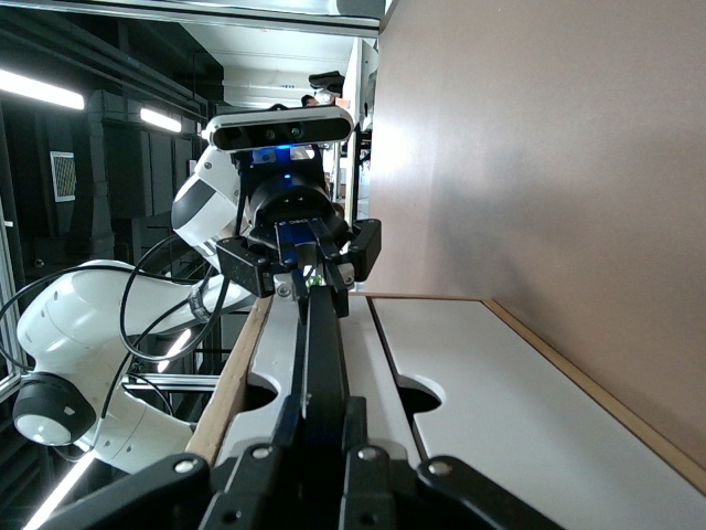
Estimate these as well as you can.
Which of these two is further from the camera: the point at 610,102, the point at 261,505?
point at 610,102
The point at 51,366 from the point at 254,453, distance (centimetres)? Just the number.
53.6
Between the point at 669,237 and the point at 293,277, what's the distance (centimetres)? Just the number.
20.5
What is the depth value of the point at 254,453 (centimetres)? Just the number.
11.7
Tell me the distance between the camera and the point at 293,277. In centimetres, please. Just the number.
28.5
